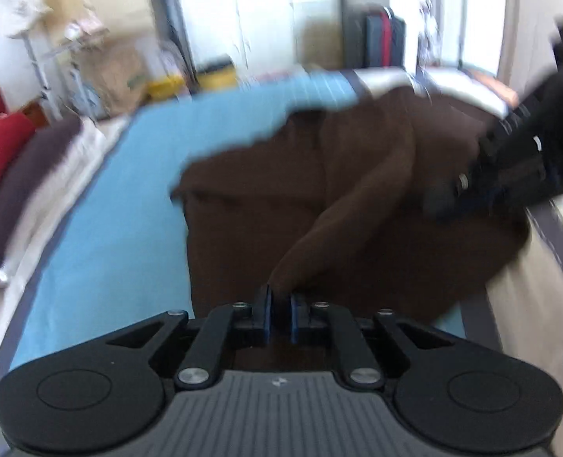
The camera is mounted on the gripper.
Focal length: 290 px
**Question:** Tell me the distance from the viewpoint to the blue bed located at column 116, row 199. I need it in mm.
**Answer:** 405 mm.

**Question:** What's the distance between the surface at column 107, row 51 and the blue bed located at column 116, row 199, in mm?
**Answer:** 1757 mm.

**Question:** Need to know if the surface at column 107, row 51 is further from the camera than the surface at column 354, row 31. Return a boolean.
**Answer:** True

**Question:** Who is nearer to the camera, the surface at column 178, row 15 or the surface at column 470, row 188?
**Answer:** The surface at column 470, row 188.

**Question:** how much deeper in the frame is the surface at column 128, row 232 than the surface at column 70, row 401
I need it in mm.
**Answer:** 305 mm.

**Question:** Give the 3D distance separating the surface at column 128, row 232 and the surface at column 178, row 15. I need it in mm.
**Answer:** 1692 mm.

